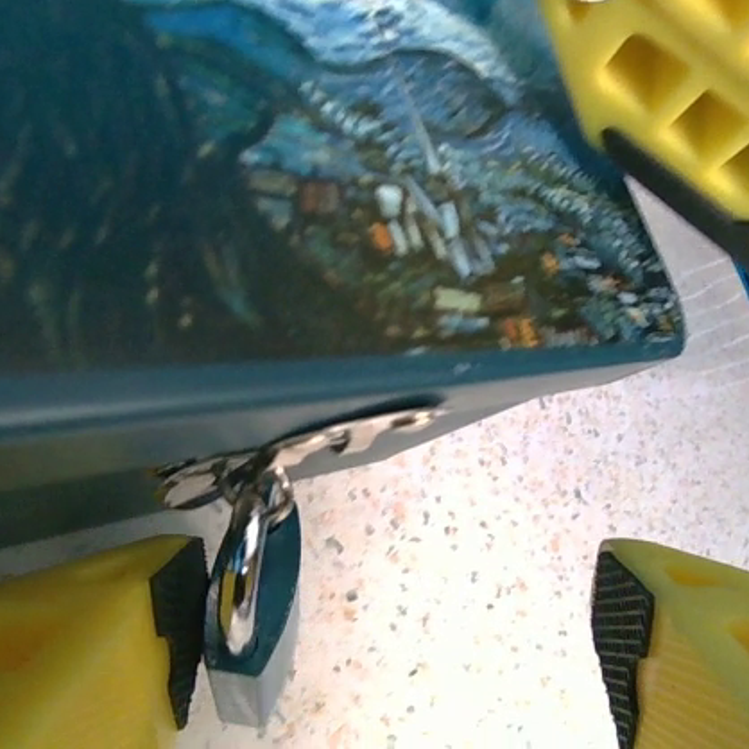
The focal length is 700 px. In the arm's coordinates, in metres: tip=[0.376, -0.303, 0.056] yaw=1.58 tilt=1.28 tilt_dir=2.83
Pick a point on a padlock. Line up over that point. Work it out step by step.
Padlock: pixel (253, 595)
Where the gripper would land: (209, 630)
Offset right in the picture ≈ -0.016 m (as if seen from straight overhead; perspective puts the point's pixel right of the landing spot)
Offset up in the picture ≈ -0.005 m (as if seen from straight overhead; perspective puts the point's pixel above the landing spot)
Picture right, in the arm's axes = (cos(yaw), sin(yaw)) = (cos(1.58), sin(1.58)) = (-0.009, 1.000)
Picture up, in the arm's axes = (-sin(yaw), cos(yaw)) = (-1.000, -0.009)
Move = offset right * picture right + offset up * picture up = -0.016 * (-0.009, 1.000) + (-0.005) * (-1.000, -0.009) = (0.005, -0.016) m
New position = tip + move = (0.376, -0.303) + (0.005, -0.016) = (0.381, -0.319) m
Length of the move = sqrt(0.005^2 + (-0.016)^2) = 0.017 m
Lined up before moving (within 0.02 m)? 0.017 < 0.02, so yes
